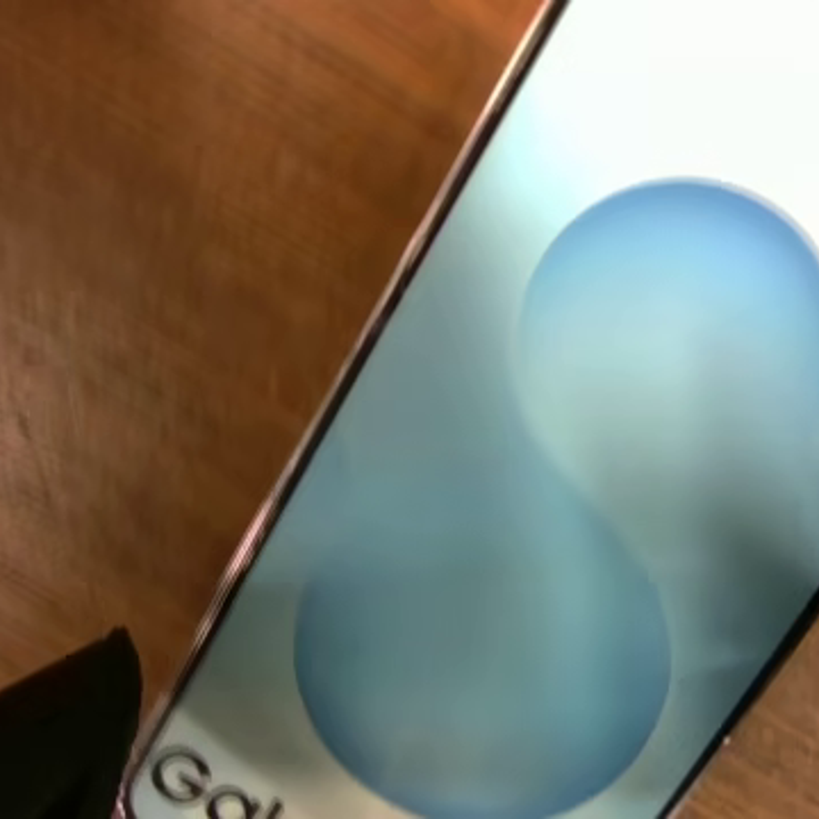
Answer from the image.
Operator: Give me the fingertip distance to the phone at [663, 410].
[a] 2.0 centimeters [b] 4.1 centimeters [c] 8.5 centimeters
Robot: b
